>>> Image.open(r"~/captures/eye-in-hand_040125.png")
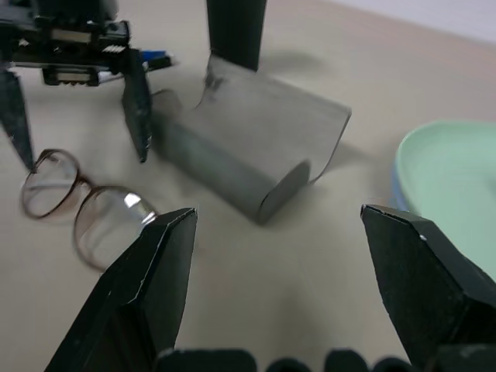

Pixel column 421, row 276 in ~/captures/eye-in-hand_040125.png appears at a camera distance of 69 millimetres.
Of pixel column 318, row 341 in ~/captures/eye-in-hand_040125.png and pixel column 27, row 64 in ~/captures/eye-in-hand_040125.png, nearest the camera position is pixel column 318, row 341 in ~/captures/eye-in-hand_040125.png.
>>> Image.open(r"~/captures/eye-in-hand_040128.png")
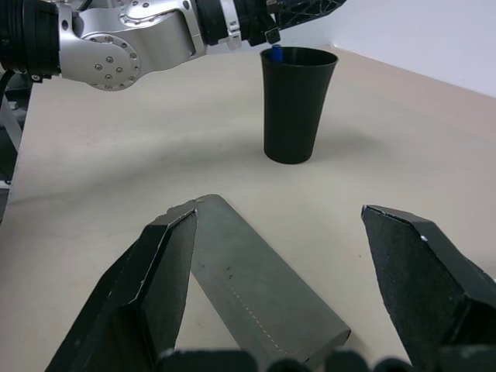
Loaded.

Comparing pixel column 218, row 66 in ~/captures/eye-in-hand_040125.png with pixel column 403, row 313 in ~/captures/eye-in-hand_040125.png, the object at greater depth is pixel column 218, row 66 in ~/captures/eye-in-hand_040125.png.
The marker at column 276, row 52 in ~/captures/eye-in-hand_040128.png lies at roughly 322 millimetres from the camera.
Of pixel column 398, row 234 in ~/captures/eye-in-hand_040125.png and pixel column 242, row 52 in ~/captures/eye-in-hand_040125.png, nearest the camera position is pixel column 398, row 234 in ~/captures/eye-in-hand_040125.png.
